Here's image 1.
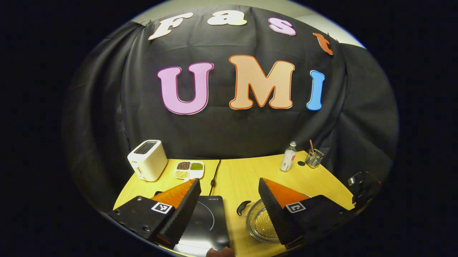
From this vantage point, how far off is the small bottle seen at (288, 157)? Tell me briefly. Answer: Roughly 46.9 cm from the viewpoint.
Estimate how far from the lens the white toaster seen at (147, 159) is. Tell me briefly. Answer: Approximately 38.5 cm.
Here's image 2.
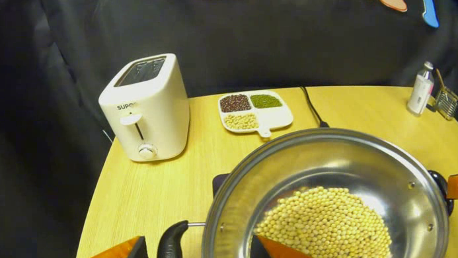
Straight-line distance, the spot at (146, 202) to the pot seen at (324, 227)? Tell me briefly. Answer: About 26.1 cm, straight-line.
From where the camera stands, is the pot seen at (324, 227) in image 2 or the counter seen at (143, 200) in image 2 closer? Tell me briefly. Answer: Going with the pot.
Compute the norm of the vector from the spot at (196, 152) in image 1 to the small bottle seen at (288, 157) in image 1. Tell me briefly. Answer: It comes to 49.0 cm.
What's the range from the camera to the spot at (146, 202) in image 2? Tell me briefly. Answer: It's roughly 29.5 cm from the lens.
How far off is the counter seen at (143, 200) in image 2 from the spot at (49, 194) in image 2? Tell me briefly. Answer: It comes to 30.6 cm.
